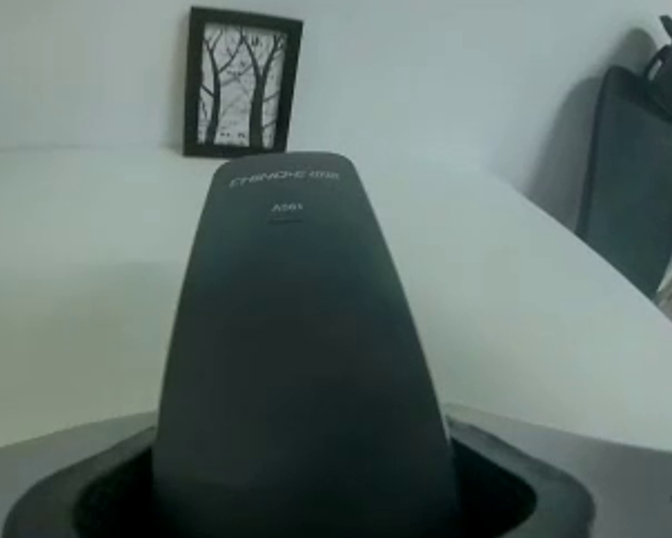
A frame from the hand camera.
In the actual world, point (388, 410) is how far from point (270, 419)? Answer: 3 cm
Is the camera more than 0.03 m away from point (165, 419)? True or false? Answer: True
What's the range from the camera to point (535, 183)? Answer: 60 cm
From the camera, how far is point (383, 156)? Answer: 44 cm
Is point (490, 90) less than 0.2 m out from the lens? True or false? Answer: False
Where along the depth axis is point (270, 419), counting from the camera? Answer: 7 cm
